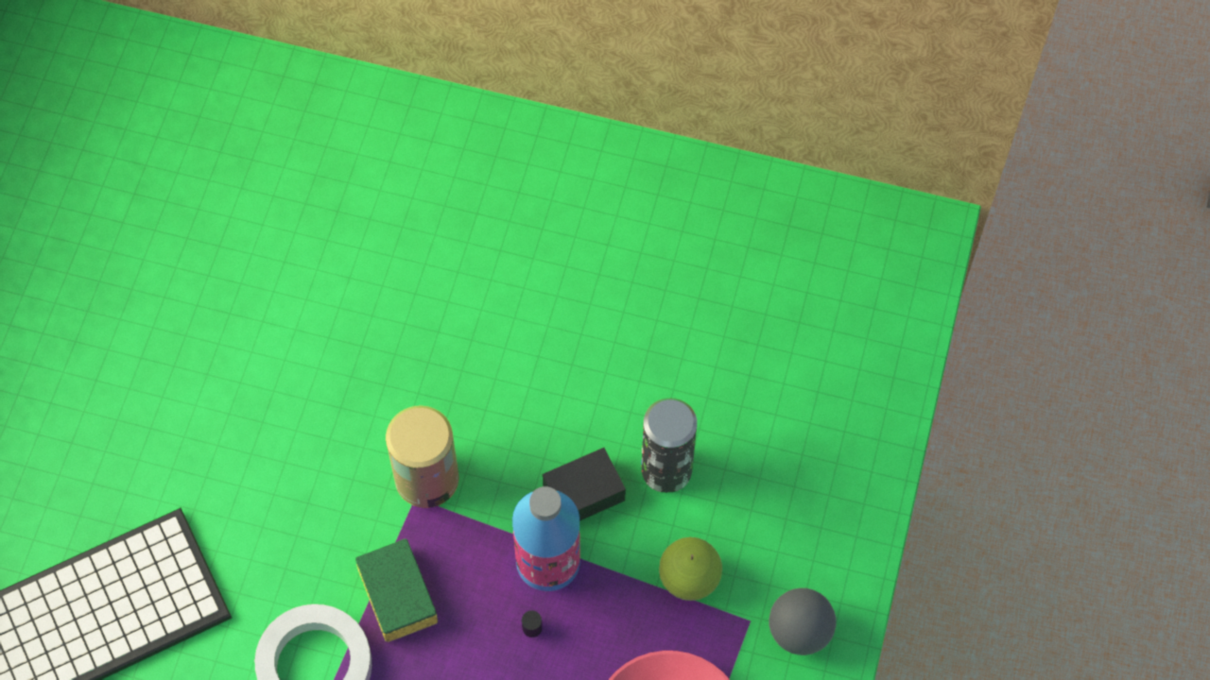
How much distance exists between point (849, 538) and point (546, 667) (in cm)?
33.8

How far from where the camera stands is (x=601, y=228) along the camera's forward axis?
253.4cm

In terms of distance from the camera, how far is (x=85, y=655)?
231.2 cm

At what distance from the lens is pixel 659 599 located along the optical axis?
2.356 metres

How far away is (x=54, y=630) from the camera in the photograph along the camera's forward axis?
2.326 metres

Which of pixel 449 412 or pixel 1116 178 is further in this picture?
pixel 1116 178

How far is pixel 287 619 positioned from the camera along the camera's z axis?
2.320m

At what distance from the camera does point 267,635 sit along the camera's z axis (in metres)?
2.313

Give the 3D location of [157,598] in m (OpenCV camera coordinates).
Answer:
(-0.450, 0.260, 2.337)

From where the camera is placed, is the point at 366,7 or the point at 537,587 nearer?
the point at 537,587

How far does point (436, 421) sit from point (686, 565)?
28.7 cm

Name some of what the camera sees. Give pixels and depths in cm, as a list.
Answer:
- bottle [546, 539]: 224.2 cm

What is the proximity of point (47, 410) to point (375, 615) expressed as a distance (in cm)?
42.1

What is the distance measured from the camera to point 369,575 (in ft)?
7.648

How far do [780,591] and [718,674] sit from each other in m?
0.118

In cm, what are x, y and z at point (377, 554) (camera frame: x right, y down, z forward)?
(-22.9, 21.7, 234.0)

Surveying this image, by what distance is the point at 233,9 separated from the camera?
102.17 inches

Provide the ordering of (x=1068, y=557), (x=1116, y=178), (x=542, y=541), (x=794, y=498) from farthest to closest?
(x=1116, y=178) > (x=1068, y=557) > (x=794, y=498) > (x=542, y=541)
